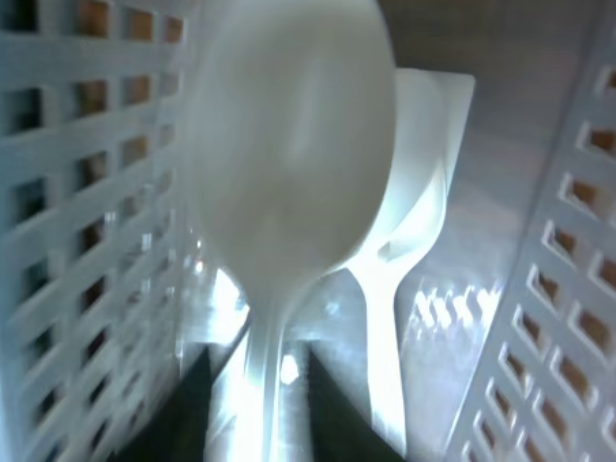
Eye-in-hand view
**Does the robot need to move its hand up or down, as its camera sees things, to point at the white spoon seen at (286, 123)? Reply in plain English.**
Going by the hand-eye camera, the hand must shift toward the white spoon seen at (286, 123) up.

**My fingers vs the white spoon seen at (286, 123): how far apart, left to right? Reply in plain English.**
The lateral shift required before the jaws line up with the white spoon seen at (286, 123) is 10 mm to the right.

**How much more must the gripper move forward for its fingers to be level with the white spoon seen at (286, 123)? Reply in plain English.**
The axial distance from the jaws to the white spoon seen at (286, 123) is 57 mm.

